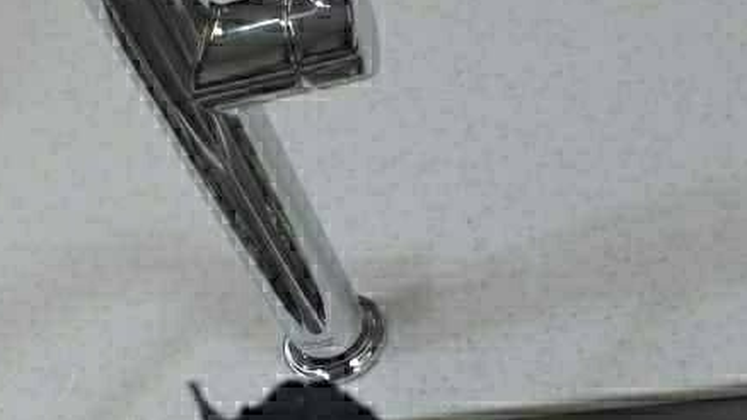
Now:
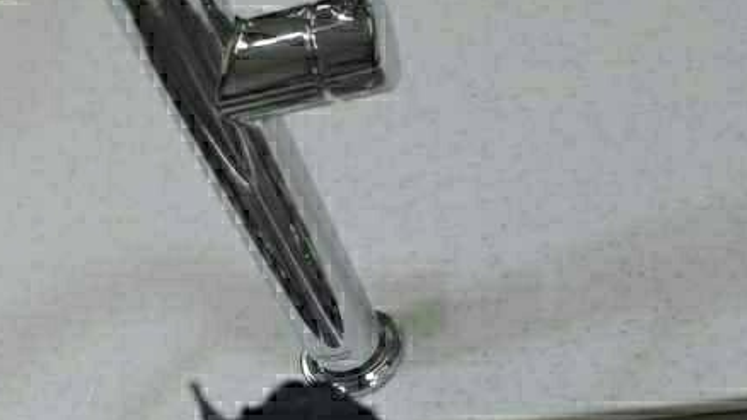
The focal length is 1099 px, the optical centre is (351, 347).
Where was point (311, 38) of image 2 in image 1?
[287, 24]
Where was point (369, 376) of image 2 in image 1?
[353, 362]
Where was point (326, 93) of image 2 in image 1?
[303, 80]
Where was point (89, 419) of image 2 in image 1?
[71, 405]
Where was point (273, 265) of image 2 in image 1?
[253, 252]
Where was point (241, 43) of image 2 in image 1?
[216, 30]
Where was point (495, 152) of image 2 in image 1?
[480, 133]
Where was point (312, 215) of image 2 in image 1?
[292, 202]
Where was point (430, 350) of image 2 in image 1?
[415, 337]
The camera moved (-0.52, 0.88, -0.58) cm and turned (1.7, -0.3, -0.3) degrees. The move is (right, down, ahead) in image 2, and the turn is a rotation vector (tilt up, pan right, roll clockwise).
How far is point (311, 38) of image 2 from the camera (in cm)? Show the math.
Same point in image 1: (287, 24)
Lens distortion: small
Corrected for the turn = (287, 24) rotated by (-1.7, 0.3, 0.3) degrees = (295, 59)
Parallax in y = 59 - 38 = 21 px
Pixels from centre = 59 - 347 = -288 px
Depth = (focal length * move down - pixels from centre * move ahead) / parallax = (1099 * 0.88 - (-288) * (-0.58)) / 21 = (967.12 - 167.04) / 21 = 800.08 / 21 = 38.1 cm
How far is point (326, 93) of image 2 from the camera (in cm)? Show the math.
Same point in image 1: (303, 80)
Lens distortion: small
Corrected for the turn = (303, 80) rotated by (-1.7, 0.3, 0.3) degrees = (310, 114)
Parallax in y = 114 - 93 = 21 px
Pixels from centre = 114 - 347 = -233 px
Depth = (focal length * move down - pixels from centre * move ahead) / parallax = (1099 * 0.88 - (-233) * (-0.58)) / 21 = (967.12 - 135.14) / 21 = 831.98 / 21 = 39.6 cm
